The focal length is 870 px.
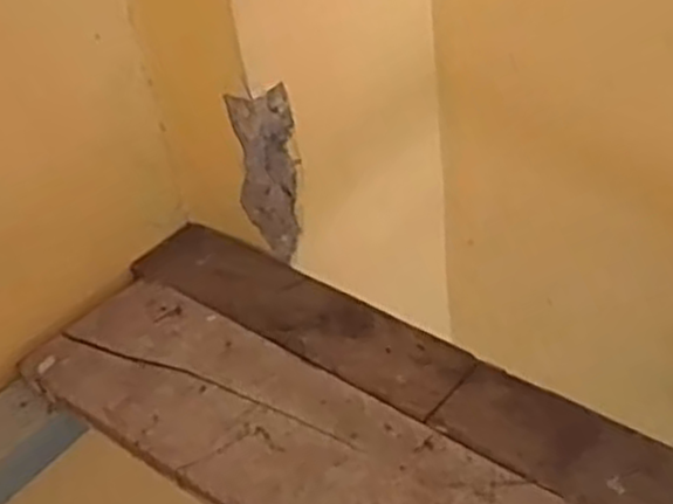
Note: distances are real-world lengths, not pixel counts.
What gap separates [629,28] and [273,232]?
0.339 m

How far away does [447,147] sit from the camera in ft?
2.852

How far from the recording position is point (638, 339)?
82.6 centimetres

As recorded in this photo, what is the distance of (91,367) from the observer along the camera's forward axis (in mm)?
653

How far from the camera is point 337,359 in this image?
0.626 metres

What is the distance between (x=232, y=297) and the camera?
2.268ft

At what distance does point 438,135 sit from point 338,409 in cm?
37.1

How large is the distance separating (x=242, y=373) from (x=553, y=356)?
0.392m

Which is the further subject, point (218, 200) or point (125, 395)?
point (218, 200)

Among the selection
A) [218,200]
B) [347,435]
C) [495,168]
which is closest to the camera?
[347,435]

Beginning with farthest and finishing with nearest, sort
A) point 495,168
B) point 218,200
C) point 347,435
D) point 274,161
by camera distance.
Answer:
point 495,168 → point 218,200 → point 274,161 → point 347,435

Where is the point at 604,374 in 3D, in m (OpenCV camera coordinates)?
(0.275, 0.126, 0.861)

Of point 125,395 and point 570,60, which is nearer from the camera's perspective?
point 125,395

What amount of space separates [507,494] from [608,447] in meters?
0.074

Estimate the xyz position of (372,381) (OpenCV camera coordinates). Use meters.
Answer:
(0.027, 0.091, 0.606)

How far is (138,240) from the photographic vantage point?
754 millimetres

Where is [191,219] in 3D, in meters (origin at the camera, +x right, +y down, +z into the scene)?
(-0.123, -0.027, 0.776)

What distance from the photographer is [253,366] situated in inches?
24.81

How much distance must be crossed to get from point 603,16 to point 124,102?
395 mm

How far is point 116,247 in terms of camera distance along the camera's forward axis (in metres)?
0.746

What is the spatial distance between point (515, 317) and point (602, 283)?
10.5 centimetres

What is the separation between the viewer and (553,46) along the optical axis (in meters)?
0.763

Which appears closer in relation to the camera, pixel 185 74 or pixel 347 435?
pixel 347 435
